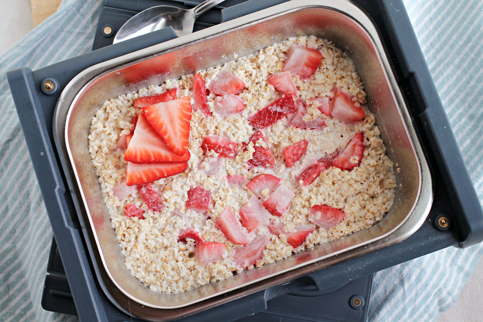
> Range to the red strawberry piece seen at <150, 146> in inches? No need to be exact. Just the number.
16
